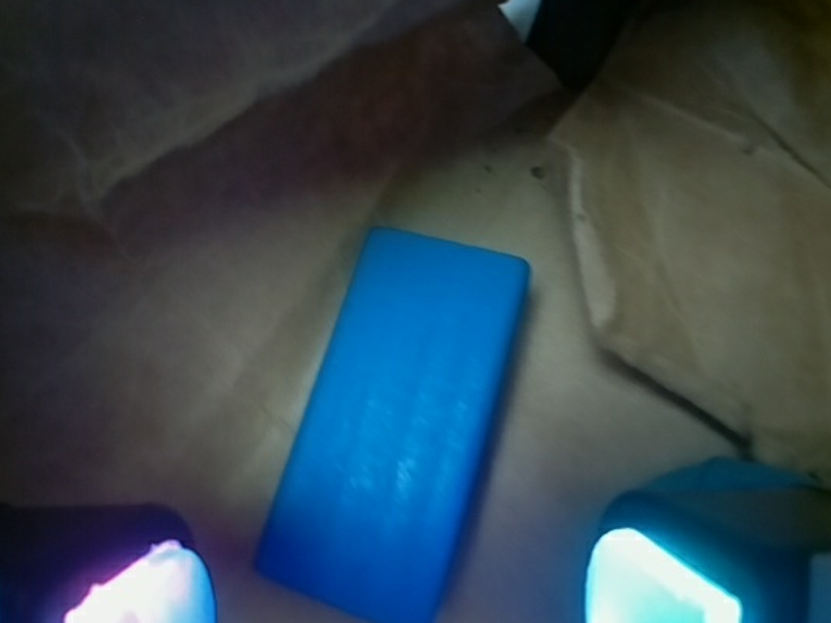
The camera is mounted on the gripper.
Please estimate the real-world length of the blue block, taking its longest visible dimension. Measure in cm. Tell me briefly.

Based on the photo, the length of the blue block is estimated at 6.1 centimeters.

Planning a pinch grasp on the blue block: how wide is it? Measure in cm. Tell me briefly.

To grasp the blue block, the gripper must open about 3.0 centimeters.

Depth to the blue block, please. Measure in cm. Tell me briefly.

The camera is separated from the blue block by 8.1 centimeters.

